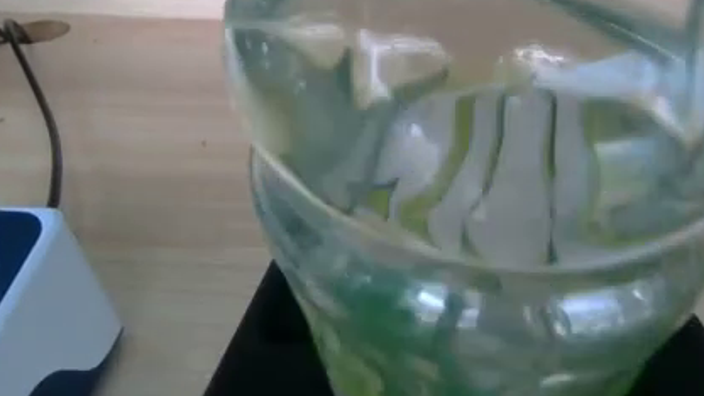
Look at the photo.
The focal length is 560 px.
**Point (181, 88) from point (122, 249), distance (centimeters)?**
16.0

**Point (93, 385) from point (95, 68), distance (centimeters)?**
29.0

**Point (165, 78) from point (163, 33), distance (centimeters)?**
8.5

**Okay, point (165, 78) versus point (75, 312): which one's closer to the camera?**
point (75, 312)

